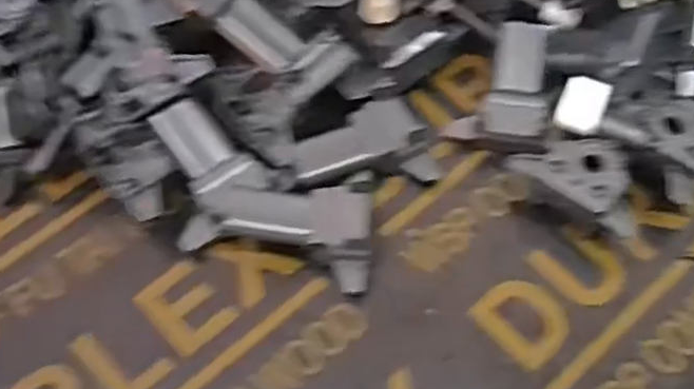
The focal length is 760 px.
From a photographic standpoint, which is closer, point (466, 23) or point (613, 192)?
point (613, 192)

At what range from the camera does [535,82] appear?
34.1 cm

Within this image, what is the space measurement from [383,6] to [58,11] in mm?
143

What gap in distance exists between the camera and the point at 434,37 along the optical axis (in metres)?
0.349

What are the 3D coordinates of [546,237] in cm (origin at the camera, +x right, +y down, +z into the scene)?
(8.7, 1.9, 32.0)

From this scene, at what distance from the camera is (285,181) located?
1.075ft

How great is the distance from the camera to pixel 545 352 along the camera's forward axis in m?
0.291

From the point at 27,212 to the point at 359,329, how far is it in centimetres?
15.7

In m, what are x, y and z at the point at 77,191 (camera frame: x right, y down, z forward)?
(-0.118, 0.000, 0.363)

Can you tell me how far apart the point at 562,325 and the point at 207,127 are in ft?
0.561

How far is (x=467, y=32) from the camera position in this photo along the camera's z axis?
0.360 meters

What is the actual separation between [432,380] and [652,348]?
0.089 metres

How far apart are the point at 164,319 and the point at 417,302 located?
0.336 feet

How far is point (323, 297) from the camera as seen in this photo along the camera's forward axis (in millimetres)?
317

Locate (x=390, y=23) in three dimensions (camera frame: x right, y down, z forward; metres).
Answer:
(0.022, -0.077, 0.359)

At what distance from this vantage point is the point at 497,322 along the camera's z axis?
30.1cm

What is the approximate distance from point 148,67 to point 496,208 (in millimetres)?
163

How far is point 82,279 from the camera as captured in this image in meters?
0.333

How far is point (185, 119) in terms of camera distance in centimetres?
33.9

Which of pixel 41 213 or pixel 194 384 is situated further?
pixel 41 213
